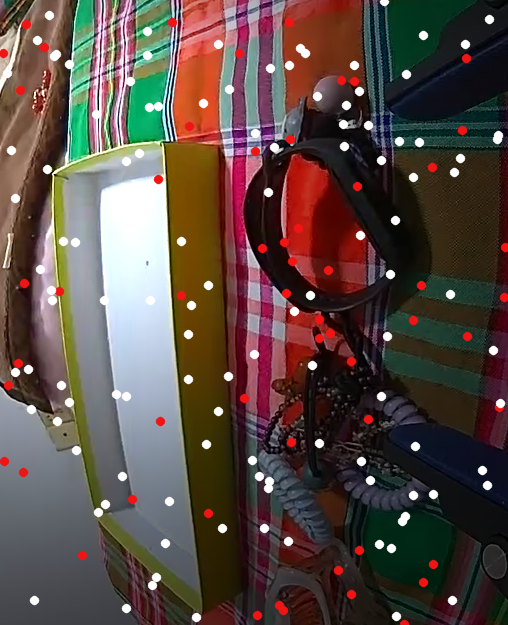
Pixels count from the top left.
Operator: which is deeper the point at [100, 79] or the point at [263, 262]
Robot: the point at [100, 79]
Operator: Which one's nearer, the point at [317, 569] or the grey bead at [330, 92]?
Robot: the grey bead at [330, 92]
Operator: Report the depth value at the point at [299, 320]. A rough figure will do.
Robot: about 22 cm
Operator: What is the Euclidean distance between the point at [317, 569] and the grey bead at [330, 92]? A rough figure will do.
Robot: about 20 cm
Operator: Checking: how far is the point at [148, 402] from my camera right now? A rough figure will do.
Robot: about 33 cm
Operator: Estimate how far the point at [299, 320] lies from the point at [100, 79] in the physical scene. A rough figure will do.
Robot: about 24 cm
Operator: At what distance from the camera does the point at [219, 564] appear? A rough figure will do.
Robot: about 27 cm
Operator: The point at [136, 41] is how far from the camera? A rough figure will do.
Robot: about 28 cm
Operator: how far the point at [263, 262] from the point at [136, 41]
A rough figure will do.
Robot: about 19 cm
